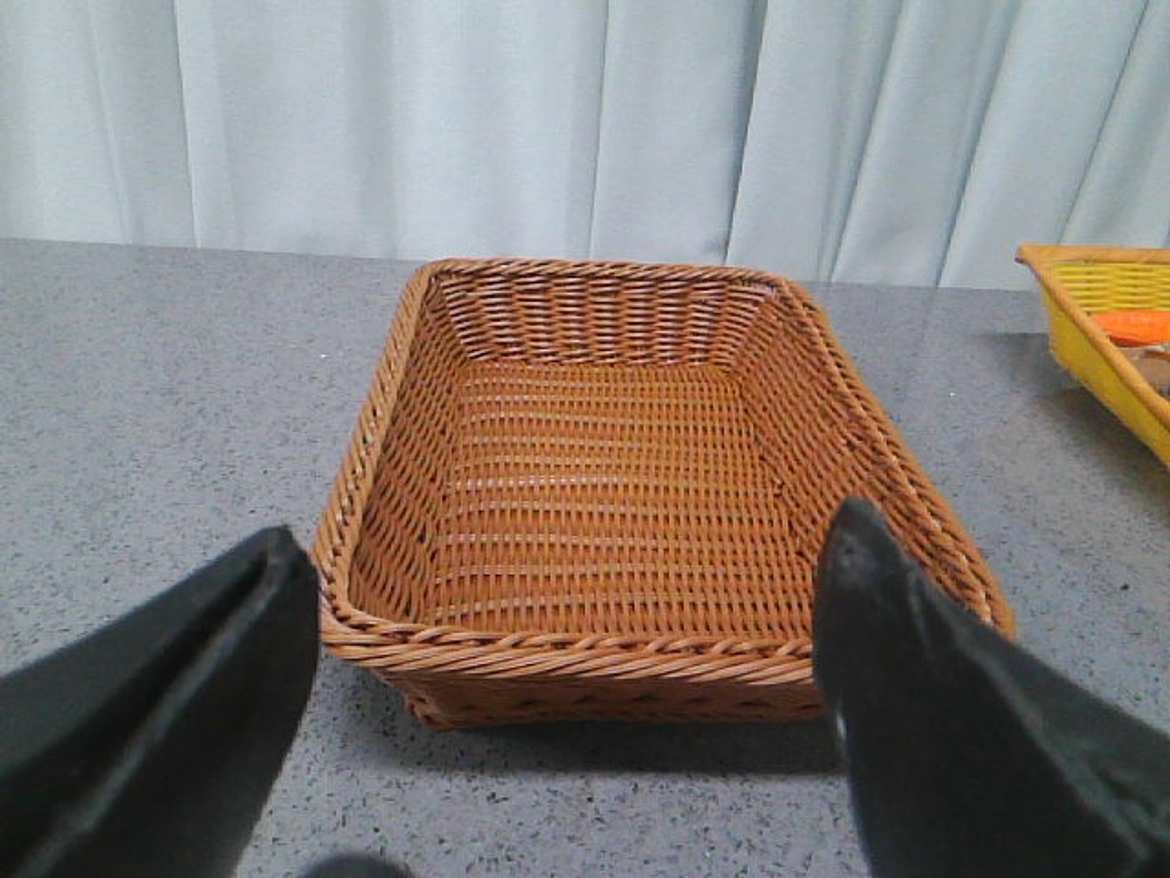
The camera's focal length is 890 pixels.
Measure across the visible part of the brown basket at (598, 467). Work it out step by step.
Real span ≈ 24.2 cm
Edges: (332, 495), (930, 483)
Apparent span = √((930 − 332)² + (495 − 483)²) = 598 px
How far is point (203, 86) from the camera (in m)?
0.657
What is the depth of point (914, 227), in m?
0.758
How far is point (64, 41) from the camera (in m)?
0.644
